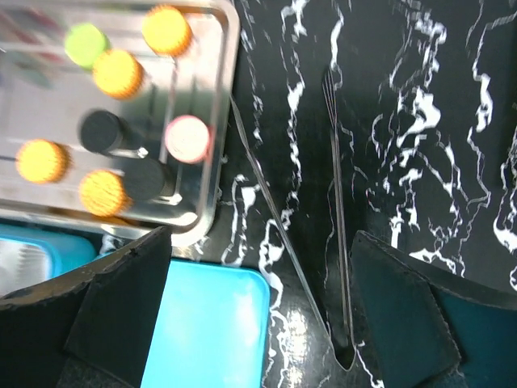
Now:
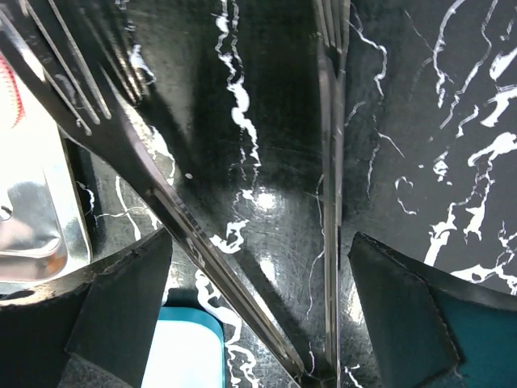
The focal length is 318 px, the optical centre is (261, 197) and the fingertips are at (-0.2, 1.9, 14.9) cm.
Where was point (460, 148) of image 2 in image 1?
[393, 175]
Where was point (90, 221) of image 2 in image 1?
[217, 207]
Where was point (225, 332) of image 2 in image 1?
[271, 296]
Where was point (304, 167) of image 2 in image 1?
[321, 182]
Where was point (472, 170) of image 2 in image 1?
[402, 187]
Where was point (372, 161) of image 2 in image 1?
[353, 179]
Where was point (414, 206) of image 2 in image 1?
[378, 206]
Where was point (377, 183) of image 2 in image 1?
[357, 191]
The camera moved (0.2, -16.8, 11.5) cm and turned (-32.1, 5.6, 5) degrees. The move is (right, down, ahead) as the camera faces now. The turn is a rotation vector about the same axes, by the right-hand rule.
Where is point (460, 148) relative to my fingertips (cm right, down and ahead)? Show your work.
In image 1: (393, 175)
Lens distortion: small
With the camera's turn undone = (393, 175) rotated by (32.1, -5.6, -5) degrees = (372, -43)
Parallax in y = -43 - 148 = -191 px
Pixels from centre = -43 - 197 = -240 px
Depth = (focal length * move down - pixels from centre * move ahead) / parallax = (318 * (-16.8) - (-240) * 11.5) / (-191) = (-5342.4 - (-2760)) / (-191) = -2582.4 / (-191) = 13.5 cm
Right of the camera ≈ 8.6 cm
Down from the camera ≈ -2.1 cm
From the fingertips = (right, down, depth) - fingertips = (8.6, -2.1, 13.5) - (-0.2, 1.9, 14.9) = (8.8, -4.0, -1.4) cm
If I closed now, would that point be between the fingertips? no
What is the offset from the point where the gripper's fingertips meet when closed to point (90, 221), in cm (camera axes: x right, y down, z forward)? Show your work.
In image 1: (217, 207)
Lens distortion: small
With the camera's turn undone = (217, 207) rotated by (32.1, -5.6, -5) degrees = (167, 16)
Parallax in y = 16 - 221 = -205 px
Pixels from centre = 16 - 197 = -181 px
Depth = (focal length * move down - pixels from centre * move ahead) / parallax = (318 * (-16.8) - (-181) * 11.5) / (-205) = (-5342.4 - (-2081.5)) / (-205) = -3260.9 / (-205) = 15.9 cm
Right of the camera = (x - centre x) * depth / focal length = (90 - 261) * 15.9 / 318 = -8.6 cm
Down from the camera = (y - centre y) * depth / focal length = (221 - 197) * 15.9 / 318 = 1.2 cm
From the fingertips = (right, down, depth) - fingertips = (-8.6, 1.2, 15.9) - (-0.2, 1.9, 14.9) = (-8.4, -0.7, 1.0) cm
If I closed now, would that point be between the fingertips? no
